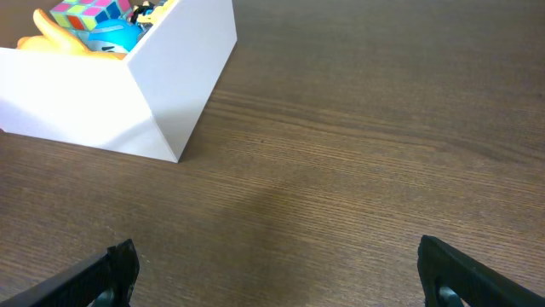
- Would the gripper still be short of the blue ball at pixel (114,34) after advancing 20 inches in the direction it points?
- no
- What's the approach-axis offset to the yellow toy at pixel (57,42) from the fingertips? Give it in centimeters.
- 17.9 centimeters
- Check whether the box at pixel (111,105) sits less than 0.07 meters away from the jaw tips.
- no
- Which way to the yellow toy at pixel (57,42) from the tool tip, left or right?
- left
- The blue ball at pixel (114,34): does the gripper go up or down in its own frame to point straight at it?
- up
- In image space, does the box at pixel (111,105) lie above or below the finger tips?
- above
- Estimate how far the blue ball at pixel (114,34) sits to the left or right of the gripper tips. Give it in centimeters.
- left: 15.2 centimeters
